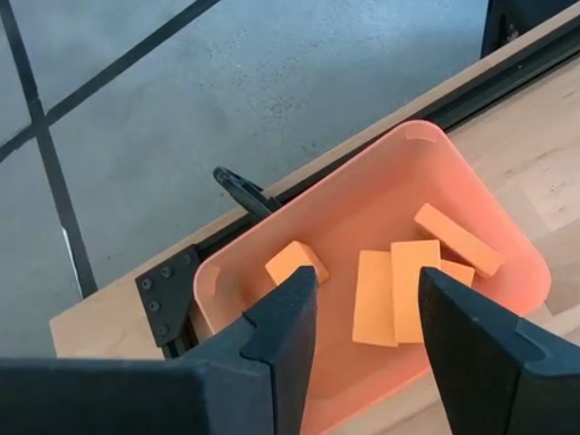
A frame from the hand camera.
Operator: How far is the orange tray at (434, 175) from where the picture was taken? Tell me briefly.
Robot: It's about 27 cm away.
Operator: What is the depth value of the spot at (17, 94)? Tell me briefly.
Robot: The depth is 168 cm.
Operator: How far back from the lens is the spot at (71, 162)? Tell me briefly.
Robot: It's about 148 cm away.
